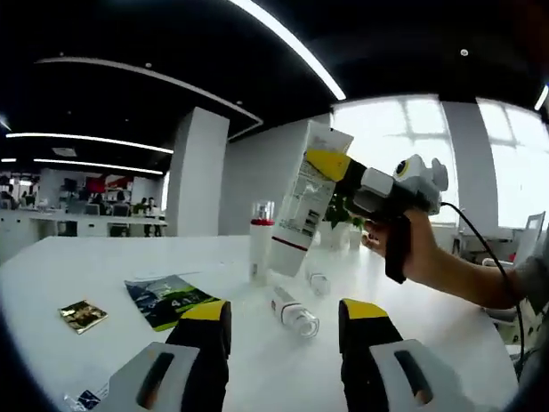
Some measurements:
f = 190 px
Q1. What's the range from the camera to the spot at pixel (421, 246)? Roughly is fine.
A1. Roughly 17 cm.

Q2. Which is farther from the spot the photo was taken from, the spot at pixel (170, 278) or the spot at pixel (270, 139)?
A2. The spot at pixel (270, 139), by depth.

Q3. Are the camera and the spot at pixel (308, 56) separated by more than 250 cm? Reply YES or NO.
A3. NO

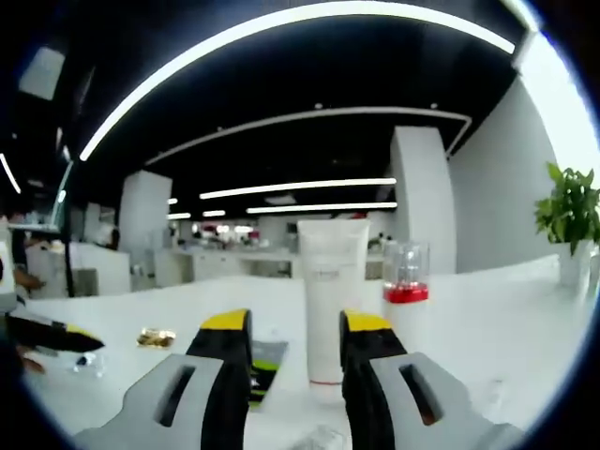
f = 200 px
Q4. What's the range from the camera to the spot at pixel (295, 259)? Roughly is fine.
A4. Roughly 240 cm.

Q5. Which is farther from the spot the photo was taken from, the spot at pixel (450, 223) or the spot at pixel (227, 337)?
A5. The spot at pixel (450, 223), by depth.

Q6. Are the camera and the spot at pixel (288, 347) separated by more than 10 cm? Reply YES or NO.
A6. YES

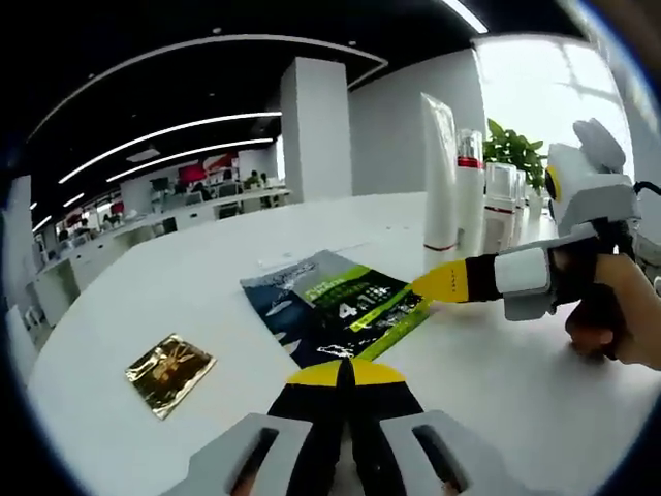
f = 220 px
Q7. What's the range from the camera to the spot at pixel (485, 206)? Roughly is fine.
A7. Roughly 15 cm.

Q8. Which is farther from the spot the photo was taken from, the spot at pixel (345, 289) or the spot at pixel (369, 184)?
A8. The spot at pixel (369, 184), by depth.

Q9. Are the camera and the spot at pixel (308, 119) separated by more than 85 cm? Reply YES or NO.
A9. YES

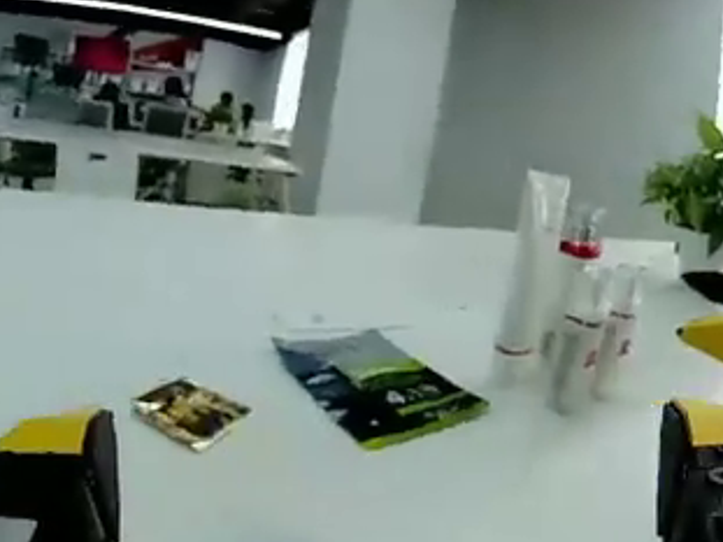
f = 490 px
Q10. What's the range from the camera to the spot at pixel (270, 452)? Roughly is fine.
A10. Roughly 28 cm.

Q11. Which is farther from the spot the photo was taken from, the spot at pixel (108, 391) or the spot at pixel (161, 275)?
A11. The spot at pixel (161, 275), by depth.

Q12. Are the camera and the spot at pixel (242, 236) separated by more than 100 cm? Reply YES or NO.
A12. NO

